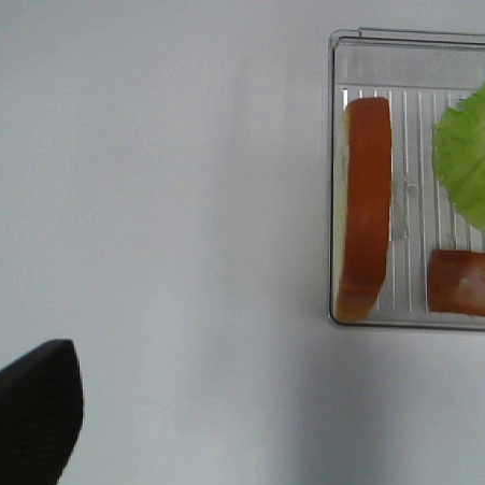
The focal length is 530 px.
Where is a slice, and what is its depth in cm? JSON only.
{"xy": [365, 142], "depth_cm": 24.8}
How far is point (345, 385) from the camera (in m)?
0.345
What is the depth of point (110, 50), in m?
0.392
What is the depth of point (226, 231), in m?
0.364
